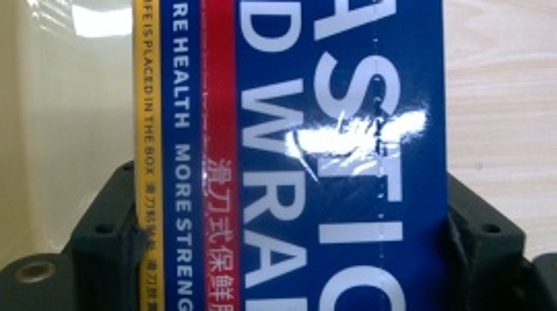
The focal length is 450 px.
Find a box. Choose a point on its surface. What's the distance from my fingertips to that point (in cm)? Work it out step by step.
Where the fingertips would meet: at (269, 190), depth ≈ 11.4 cm
Box: at (289, 40), depth ≈ 7.9 cm
Ahead = object depth − fingertip depth = 7.9 − 11.4 = -3.5 cm
Right of the fingertips ≈ 0.1 cm
Down from the fingertips ≈ -2.9 cm
Total distance = √(ahead² + right² + down²) = √((-3.5)² + 0.1² + (-2.9)²) = 4.5 cm
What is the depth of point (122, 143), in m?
0.279
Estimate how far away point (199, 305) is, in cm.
7.7
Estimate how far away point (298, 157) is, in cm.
7.9
